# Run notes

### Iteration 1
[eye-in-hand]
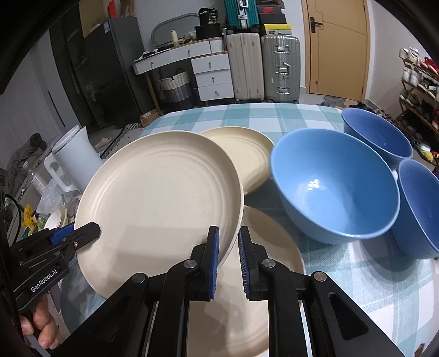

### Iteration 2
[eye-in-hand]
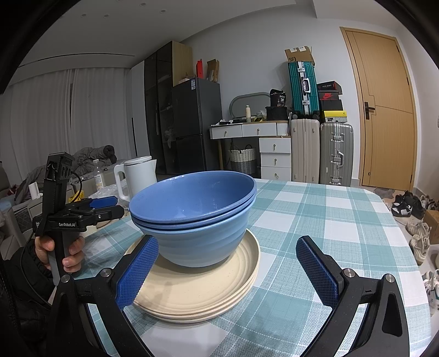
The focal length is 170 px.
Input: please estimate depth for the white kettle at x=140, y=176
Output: I'd say 720 mm.
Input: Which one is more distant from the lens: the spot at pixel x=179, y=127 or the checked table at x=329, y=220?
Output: The spot at pixel x=179, y=127, it's more distant.
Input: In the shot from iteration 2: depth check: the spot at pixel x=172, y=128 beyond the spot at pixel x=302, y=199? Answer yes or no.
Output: yes
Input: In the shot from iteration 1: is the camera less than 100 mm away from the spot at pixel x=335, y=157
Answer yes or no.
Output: no
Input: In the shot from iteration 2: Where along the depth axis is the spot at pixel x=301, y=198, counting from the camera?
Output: It's about 493 mm away.
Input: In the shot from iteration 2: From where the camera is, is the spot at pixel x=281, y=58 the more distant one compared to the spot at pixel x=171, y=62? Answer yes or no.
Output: no
